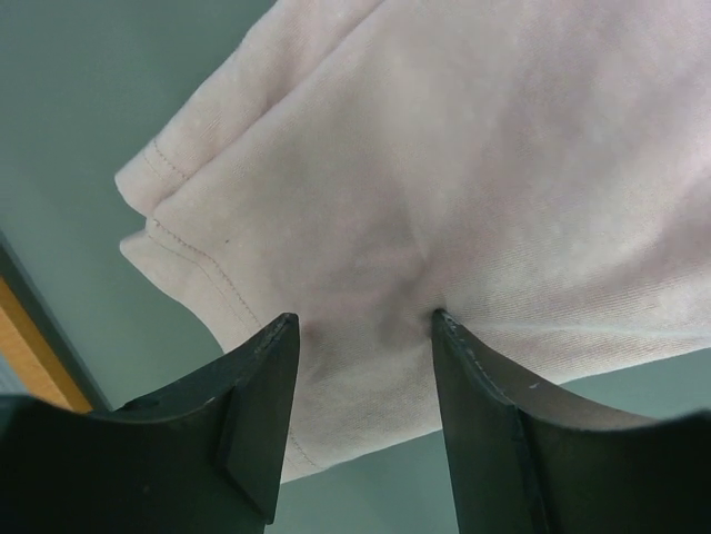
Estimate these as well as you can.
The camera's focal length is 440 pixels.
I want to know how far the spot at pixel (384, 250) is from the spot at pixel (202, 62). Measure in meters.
About 0.090 m
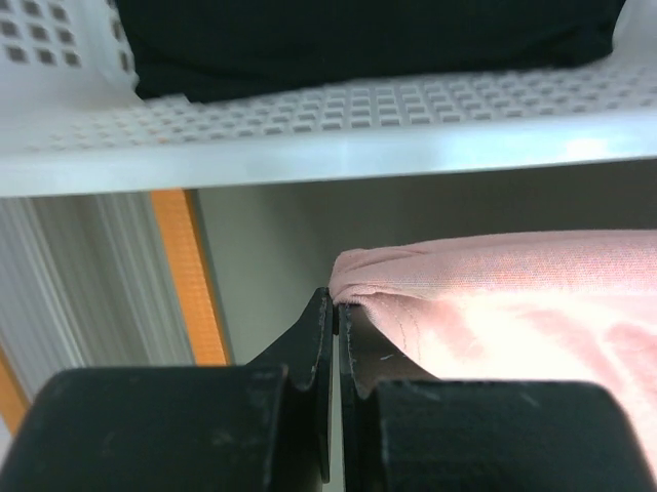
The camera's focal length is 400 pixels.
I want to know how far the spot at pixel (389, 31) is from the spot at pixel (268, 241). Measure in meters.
About 0.136 m
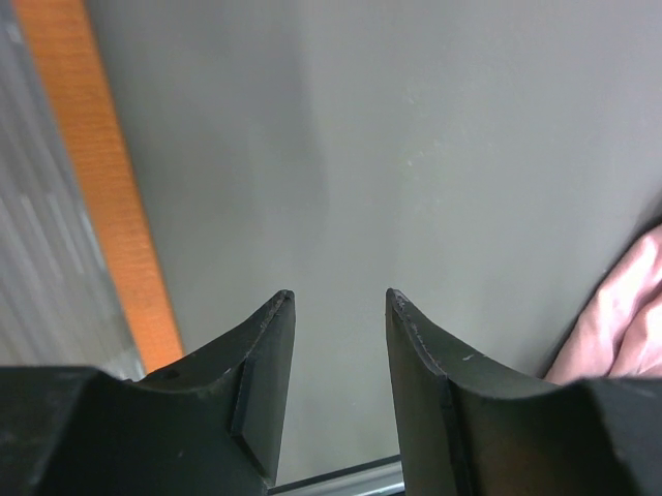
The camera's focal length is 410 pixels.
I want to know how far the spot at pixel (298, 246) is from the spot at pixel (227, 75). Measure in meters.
About 0.090 m
